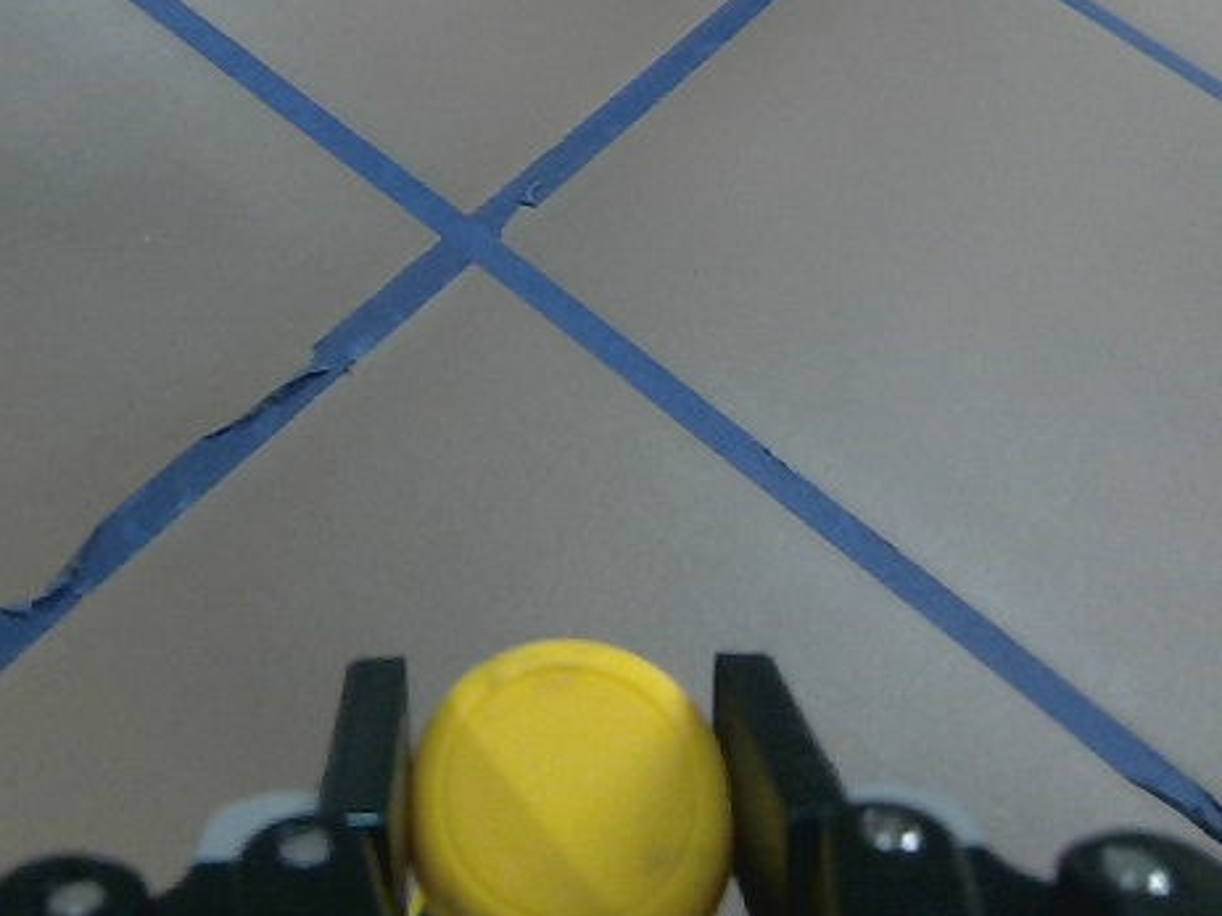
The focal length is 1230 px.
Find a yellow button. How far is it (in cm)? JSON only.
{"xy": [571, 772], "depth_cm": 12.8}
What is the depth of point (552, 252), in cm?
30.6
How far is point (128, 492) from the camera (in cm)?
24.7
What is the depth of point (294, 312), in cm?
28.0
